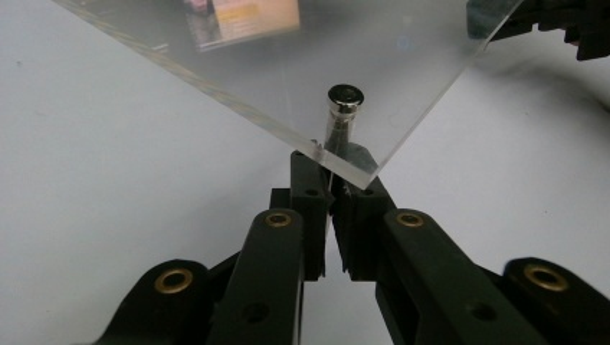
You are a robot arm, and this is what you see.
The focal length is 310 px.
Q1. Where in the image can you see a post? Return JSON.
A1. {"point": [344, 108]}

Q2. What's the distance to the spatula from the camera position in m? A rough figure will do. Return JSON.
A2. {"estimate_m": null}

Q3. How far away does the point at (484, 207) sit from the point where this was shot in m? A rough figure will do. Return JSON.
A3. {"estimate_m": 0.17}

